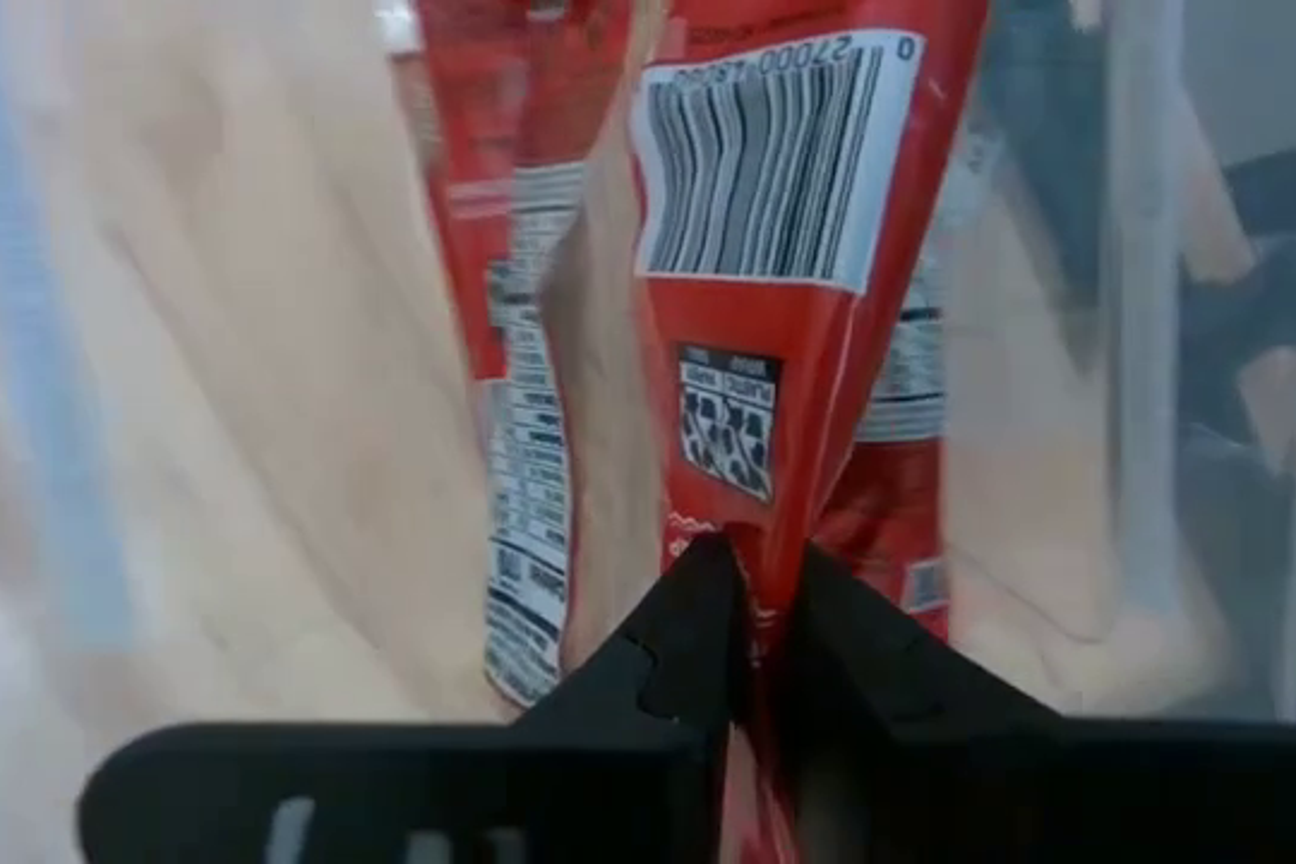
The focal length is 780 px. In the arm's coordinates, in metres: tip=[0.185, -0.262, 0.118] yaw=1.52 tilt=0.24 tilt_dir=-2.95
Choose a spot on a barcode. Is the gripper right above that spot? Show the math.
Barcode: pixel (769, 123)
Going straight down, the gripper lands at: (725, 446)
Error right in the picture ≈ 0.002 m
Error up in the picture ≈ 0.057 m
Picture right, in the arm's axes = (cos(yaw), sin(yaw)) = (cos(1.52), sin(1.52)) = (0.051, 0.999)
Picture up, in the arm's axes = (-sin(yaw), cos(yaw)) = (-0.999, 0.051)
Move = error right * picture right + error up * picture up = 0.002 * (0.051, 0.999) + 0.057 * (-0.999, 0.051) = (-0.057, 0.005) m
Goal = tip + move = (0.185, -0.262) + (-0.057, 0.005) = (0.128, -0.257) m
Distance to move = sqrt((-0.057)^2 + 0.005^2) = 0.057 m
Lined up (within 0.02 m)? 0.057 >= 0.02, so no
